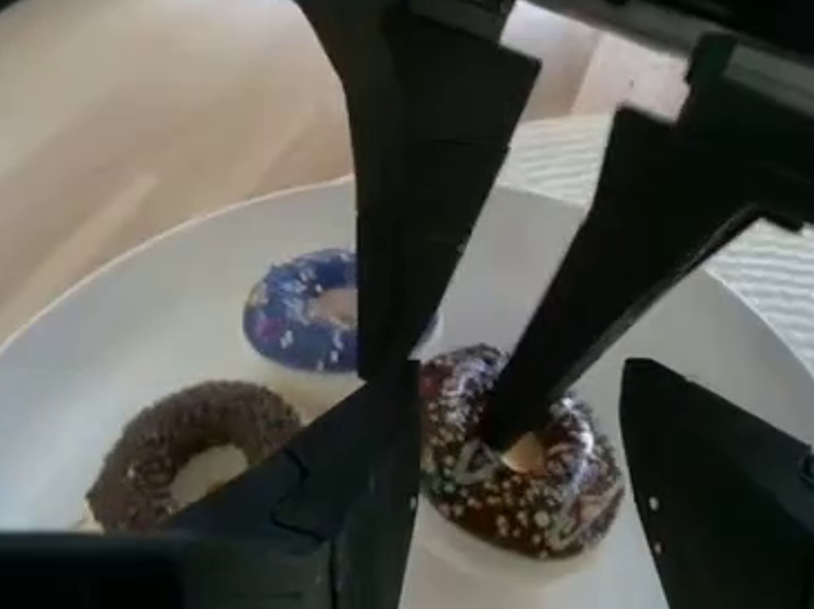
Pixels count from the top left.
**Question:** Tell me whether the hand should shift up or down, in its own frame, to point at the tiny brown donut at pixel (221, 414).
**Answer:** To aim directly at the tiny brown donut at pixel (221, 414), the end effector must shift, in its own frame, down.

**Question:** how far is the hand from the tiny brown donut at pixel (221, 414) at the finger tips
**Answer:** The tiny brown donut at pixel (221, 414) is 71 millimeters away.

